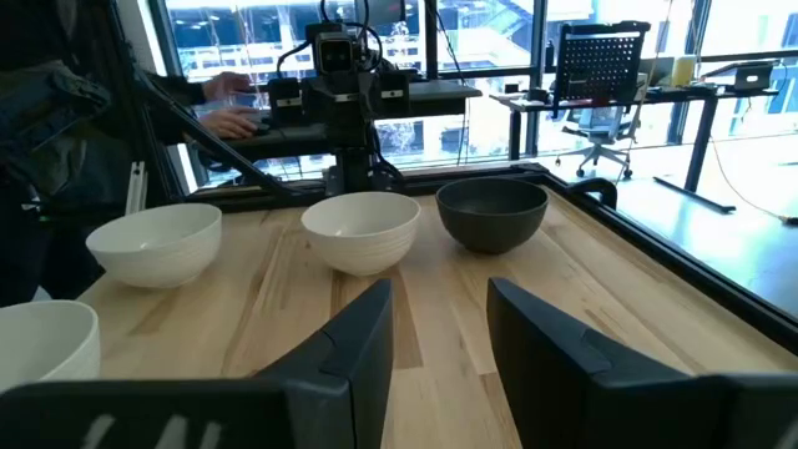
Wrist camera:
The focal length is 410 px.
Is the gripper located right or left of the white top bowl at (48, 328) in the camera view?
Right.
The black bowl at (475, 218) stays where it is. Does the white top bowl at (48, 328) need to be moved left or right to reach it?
Right.
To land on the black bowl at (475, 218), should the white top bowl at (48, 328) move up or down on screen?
Up.
